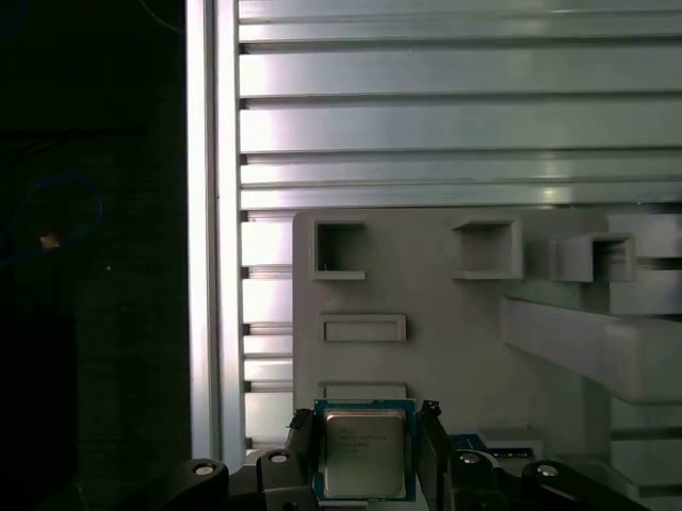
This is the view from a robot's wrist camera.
The cpu located at (364, 455) is how far from the grey moulded tray located at (426, 318)? Use cm. Reply in plain English. Answer: Somewhere around 14.9 centimeters.
whether the cpu located at (364, 455) is farther from the viewer than the grey moulded tray located at (426, 318)
(yes/no) Answer: no
If I'm looking through this camera, how far away is the point at (102, 122)? Use cm. Reply in plain English. Answer: It's 115.7 centimeters away.
What's the spatial distance between the point at (265, 312) and the point at (554, 73)? Use cm. Reply in plain English. Answer: I'd say 26.7 centimeters.
What's the depth of the point at (81, 117) in this frame? Use cm. Reply in plain English. Answer: Estimated at 115.9 centimeters.
Does the point at (554, 73) or the point at (181, 312) sit farther from the camera? Reply in plain English. Answer: The farther one is the point at (181, 312).
Estimate the camera's range to the point at (265, 312). Use cm. Reply in plain English. Answer: Around 29.9 centimeters.
From where this photo was taken, how far away is the point at (270, 466)? Use cm. Reply in plain English. Answer: Looks like 10.3 centimeters.
